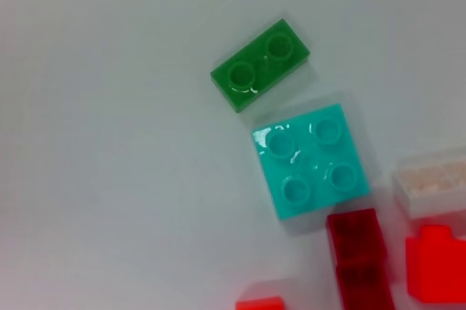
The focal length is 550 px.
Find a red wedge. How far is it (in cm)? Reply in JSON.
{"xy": [457, 268], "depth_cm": 17.4}
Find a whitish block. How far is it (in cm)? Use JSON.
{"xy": [449, 182], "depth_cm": 17.8}
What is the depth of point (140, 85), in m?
0.20
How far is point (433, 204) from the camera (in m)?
0.17
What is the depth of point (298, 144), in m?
0.18
